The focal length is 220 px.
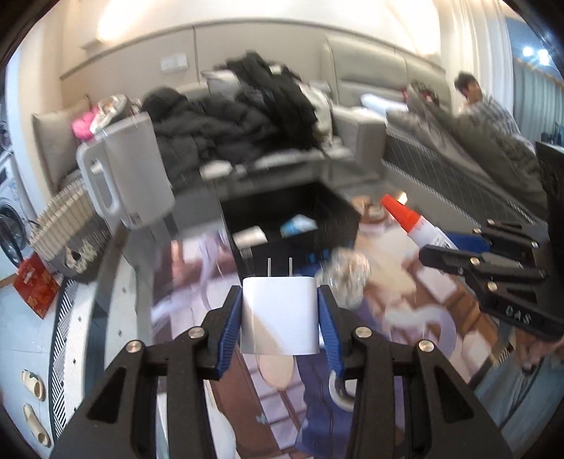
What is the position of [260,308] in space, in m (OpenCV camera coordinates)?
(-0.010, 0.037, 0.104)

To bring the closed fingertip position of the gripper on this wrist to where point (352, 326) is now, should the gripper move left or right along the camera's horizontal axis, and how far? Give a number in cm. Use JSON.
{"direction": "right", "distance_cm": 3.0}

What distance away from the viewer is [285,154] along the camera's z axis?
0.890 metres

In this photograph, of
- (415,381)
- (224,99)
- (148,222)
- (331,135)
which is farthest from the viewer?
(331,135)

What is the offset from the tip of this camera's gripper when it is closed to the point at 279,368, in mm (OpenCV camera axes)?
(-1, 100, 60)

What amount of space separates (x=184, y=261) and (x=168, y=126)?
82.0cm

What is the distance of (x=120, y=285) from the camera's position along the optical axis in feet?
0.897

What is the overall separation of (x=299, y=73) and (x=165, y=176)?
4.270 feet

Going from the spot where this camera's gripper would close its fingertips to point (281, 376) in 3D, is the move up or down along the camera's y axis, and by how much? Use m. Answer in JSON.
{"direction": "down", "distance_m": 0.106}

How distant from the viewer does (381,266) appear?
291 mm

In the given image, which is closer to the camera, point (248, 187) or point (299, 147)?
point (248, 187)

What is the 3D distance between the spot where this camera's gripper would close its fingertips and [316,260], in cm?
16.8

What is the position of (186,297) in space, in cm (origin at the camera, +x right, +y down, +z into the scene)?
(-12.4, 8.3, 26.0)

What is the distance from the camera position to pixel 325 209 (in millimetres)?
350

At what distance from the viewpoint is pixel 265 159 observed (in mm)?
843

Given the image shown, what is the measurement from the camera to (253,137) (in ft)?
2.691

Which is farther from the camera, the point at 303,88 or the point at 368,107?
the point at 368,107

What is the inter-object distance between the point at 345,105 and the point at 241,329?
61.64 inches

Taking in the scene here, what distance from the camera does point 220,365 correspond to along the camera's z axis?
0.212ft

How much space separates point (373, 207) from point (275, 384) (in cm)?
36.7

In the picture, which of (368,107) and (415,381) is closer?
(415,381)

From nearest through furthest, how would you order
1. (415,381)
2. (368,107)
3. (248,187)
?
(415,381) < (248,187) < (368,107)

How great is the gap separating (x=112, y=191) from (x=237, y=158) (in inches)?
21.60

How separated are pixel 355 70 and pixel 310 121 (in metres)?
0.900

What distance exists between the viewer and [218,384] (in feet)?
0.571

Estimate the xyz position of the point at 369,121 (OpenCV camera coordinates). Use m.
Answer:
(0.409, -0.519, 0.841)

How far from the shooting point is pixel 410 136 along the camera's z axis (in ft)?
2.873
